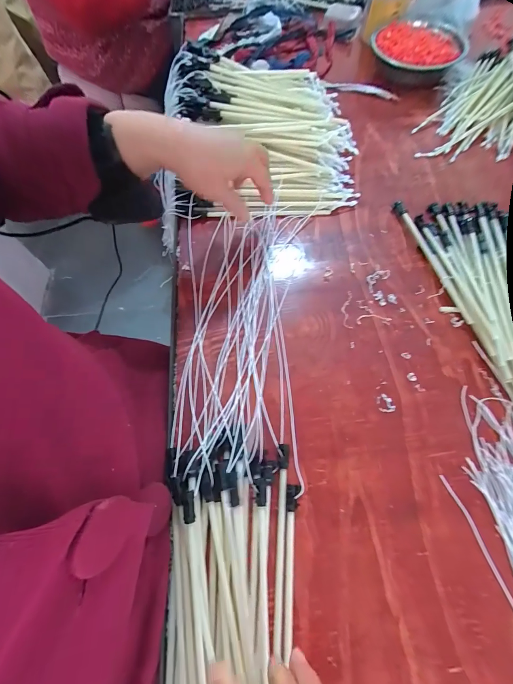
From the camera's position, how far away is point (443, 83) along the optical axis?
21.39 inches

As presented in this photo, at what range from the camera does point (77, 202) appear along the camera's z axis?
11.69 inches

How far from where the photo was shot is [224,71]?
0.408 m

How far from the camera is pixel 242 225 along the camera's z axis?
0.421m

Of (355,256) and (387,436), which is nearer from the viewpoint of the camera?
(387,436)

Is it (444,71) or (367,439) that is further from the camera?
(444,71)

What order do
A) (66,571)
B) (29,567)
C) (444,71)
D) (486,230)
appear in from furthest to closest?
(444,71) > (486,230) > (66,571) > (29,567)

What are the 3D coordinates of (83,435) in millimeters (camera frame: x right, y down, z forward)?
(-100, 54, 171)

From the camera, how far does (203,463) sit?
0.895 feet

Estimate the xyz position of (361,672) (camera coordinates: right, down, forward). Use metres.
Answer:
(0.084, 0.262, 0.234)

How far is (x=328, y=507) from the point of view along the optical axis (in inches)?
11.02

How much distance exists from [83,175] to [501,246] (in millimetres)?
479

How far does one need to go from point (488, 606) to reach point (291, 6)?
1.088m

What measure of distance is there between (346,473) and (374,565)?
76 millimetres

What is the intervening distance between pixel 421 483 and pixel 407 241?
1.004ft

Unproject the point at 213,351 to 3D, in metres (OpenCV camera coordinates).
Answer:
(-0.050, 0.011, 0.348)

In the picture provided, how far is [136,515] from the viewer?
0.606 feet

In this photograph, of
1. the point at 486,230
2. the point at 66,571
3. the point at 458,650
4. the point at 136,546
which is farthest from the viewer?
the point at 486,230

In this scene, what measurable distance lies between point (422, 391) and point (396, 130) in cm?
46.1

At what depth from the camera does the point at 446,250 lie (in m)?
0.382

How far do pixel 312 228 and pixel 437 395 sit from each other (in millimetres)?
268

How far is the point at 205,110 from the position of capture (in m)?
0.382

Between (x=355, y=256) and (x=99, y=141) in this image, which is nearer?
(x=99, y=141)
